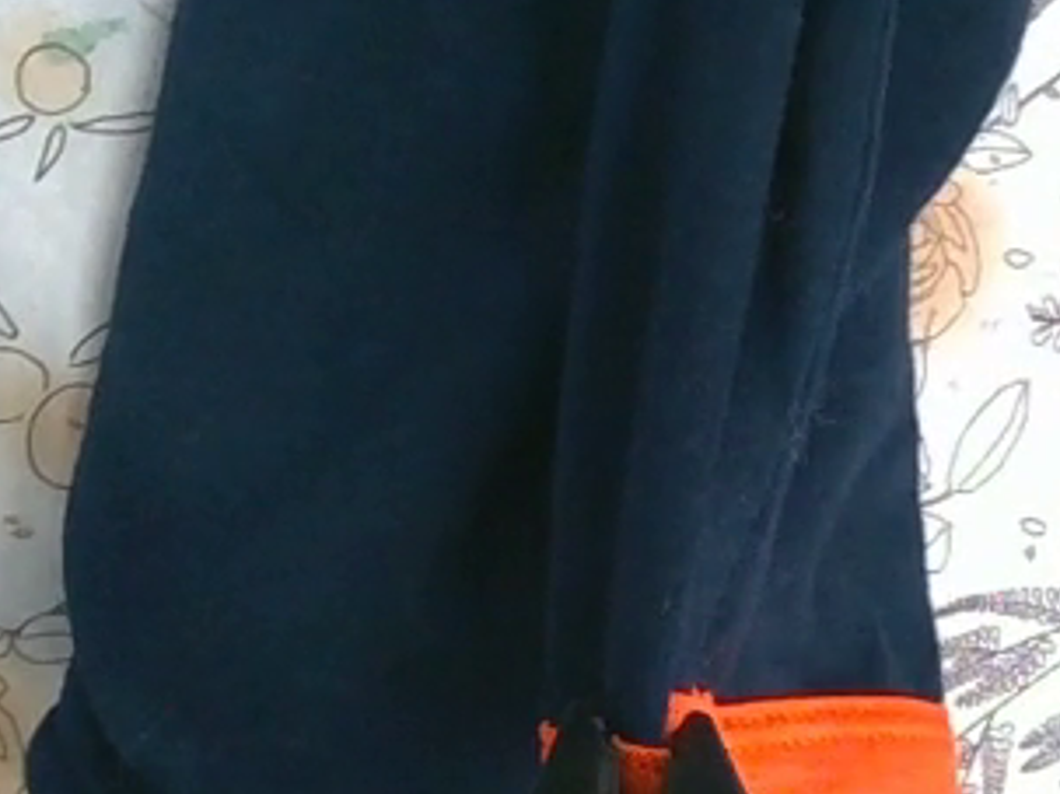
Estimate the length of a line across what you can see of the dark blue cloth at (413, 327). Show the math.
Real span ~ 10.1 cm
Opposite edges: (121, 289), (912, 393)
Span in pixels = sqrt((912 - 121)**2 + (393 - 289)**2) = 798 px
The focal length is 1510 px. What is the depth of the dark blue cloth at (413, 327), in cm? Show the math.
Depth = focal length * real span / span in pixels = 1510 * 10.1 / 798 = 19.1 cm
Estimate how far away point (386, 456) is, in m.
0.181
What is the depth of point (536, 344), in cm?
18.7
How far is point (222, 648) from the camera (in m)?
0.174
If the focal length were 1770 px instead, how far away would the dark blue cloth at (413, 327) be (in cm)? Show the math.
Depth = focal length * real span / span in pixels = 1770 * 10.1 / 798 = 22.4 cm
